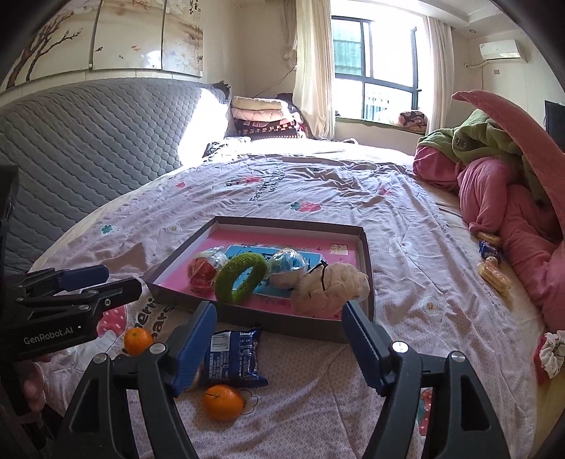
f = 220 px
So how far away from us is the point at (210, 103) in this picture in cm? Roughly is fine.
The depth is 130cm.
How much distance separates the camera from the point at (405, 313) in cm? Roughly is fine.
25cm.
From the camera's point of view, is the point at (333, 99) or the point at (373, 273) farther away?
My answer is the point at (333, 99).
